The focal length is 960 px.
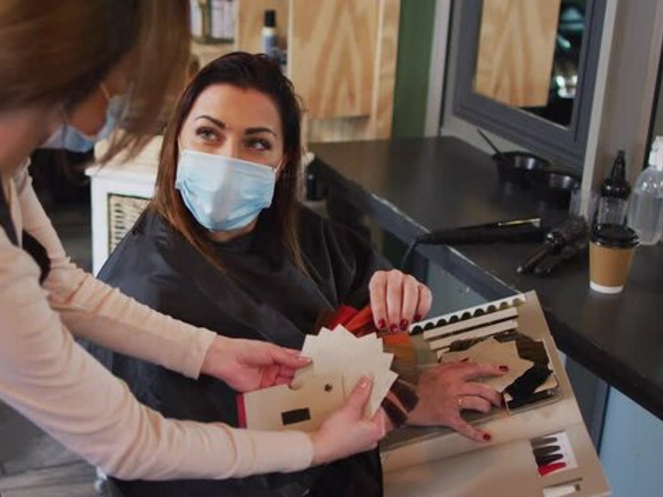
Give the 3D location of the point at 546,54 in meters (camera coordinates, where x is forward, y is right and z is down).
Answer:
(2.43, 0.54, -0.49)

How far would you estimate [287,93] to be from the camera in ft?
5.67

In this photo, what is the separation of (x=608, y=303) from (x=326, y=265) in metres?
0.50

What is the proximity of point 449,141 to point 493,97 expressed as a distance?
0.20 meters

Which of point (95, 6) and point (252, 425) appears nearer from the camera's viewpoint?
point (95, 6)

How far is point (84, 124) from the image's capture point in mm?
944

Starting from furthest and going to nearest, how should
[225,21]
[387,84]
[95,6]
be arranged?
[225,21] → [387,84] → [95,6]

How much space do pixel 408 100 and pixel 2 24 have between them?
212 cm

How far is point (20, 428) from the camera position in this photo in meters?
2.80

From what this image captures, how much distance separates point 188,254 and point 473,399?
1.83 feet

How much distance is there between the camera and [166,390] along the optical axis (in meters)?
1.47

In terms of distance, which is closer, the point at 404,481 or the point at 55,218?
the point at 404,481

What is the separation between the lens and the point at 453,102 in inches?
110

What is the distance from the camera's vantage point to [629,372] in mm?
1464

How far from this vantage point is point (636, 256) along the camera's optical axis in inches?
76.3

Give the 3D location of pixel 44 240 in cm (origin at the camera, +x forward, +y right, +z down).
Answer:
(124, -38, -1)

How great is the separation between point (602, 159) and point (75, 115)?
1.39 meters

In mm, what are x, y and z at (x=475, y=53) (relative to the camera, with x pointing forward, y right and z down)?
(2676, 398, -540)

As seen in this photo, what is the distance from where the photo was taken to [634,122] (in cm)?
201

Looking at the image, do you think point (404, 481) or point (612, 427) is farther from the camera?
point (612, 427)

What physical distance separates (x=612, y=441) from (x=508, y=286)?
0.58 meters

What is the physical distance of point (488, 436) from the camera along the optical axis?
1.34 metres

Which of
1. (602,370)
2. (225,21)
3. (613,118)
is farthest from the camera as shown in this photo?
(225,21)
